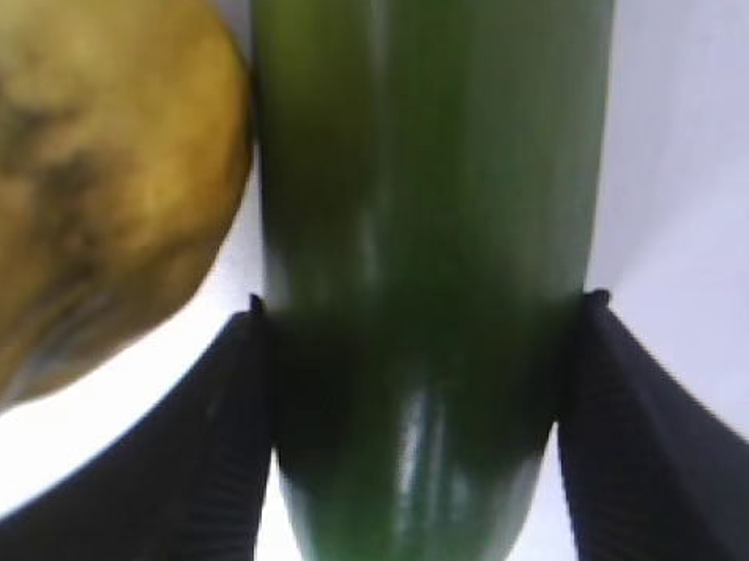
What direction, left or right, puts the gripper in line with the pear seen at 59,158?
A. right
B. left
B

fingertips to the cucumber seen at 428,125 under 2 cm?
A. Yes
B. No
B

